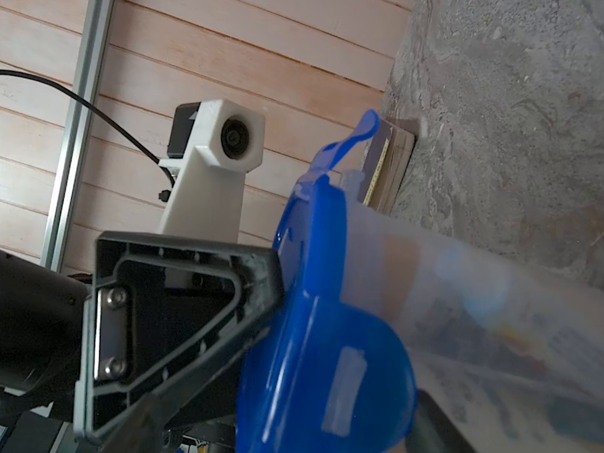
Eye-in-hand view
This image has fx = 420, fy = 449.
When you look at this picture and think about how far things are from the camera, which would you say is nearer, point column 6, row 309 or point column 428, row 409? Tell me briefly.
The nearer one is point column 428, row 409.
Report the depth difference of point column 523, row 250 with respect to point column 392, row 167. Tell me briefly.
Just about -0.22 m.
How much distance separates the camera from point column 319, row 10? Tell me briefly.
Maybe 0.60 m.
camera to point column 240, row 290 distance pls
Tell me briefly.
0.12 m, roughly.
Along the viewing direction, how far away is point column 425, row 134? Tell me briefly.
0.42 m.
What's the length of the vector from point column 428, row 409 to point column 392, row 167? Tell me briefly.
It comes to 0.39 m.
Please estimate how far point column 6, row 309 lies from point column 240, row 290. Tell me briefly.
I'd say 0.14 m.
